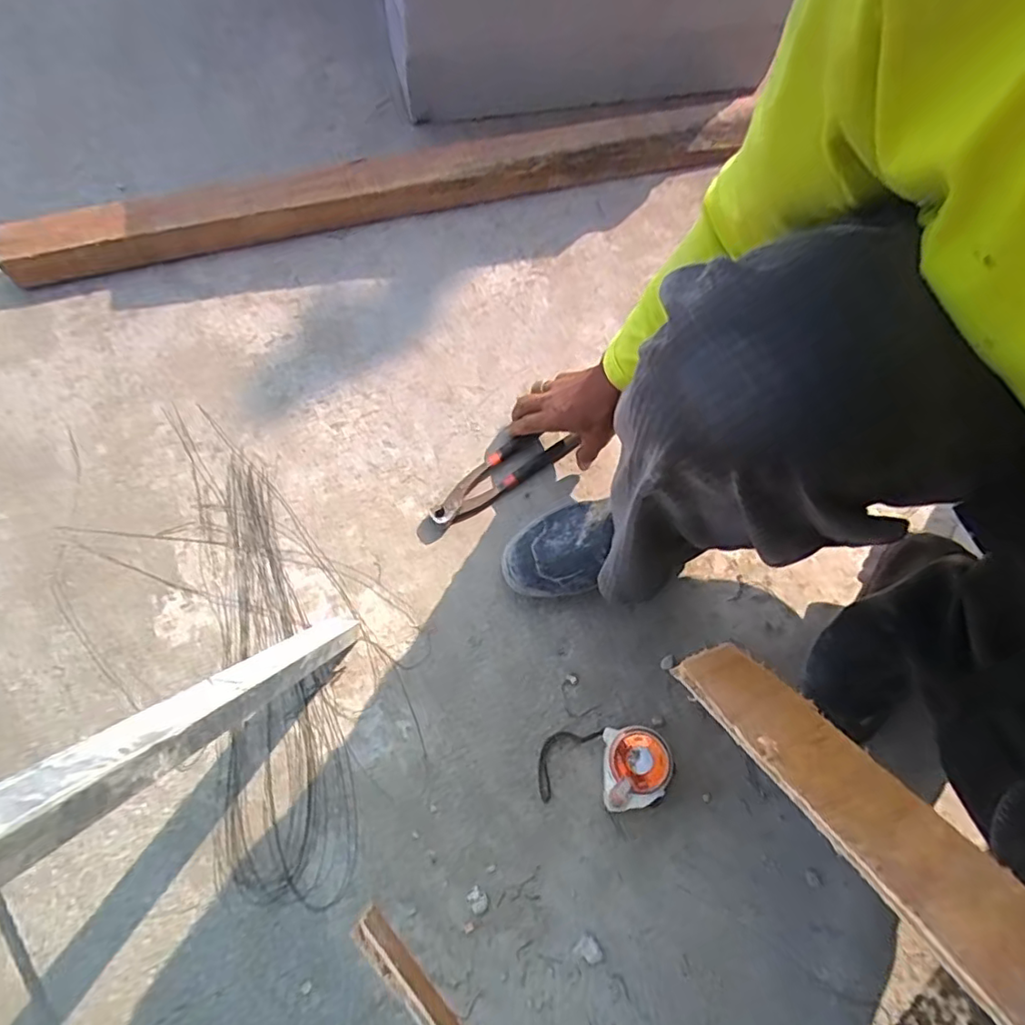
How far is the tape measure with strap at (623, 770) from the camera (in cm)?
57.5
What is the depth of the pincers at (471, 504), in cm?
69.0
